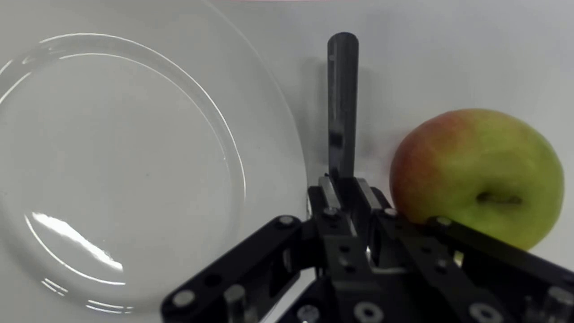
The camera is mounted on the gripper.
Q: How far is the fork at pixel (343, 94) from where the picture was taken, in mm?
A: Depth: 162 mm.
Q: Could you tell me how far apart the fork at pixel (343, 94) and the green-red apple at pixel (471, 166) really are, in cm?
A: They're about 6.9 cm apart.
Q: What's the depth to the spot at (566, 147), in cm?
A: I'd say 17.6 cm.
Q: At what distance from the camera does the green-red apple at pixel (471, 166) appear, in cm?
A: Approximately 12.3 cm.
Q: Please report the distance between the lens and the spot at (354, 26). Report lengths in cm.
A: 17.4 cm.
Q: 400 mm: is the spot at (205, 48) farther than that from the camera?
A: No.
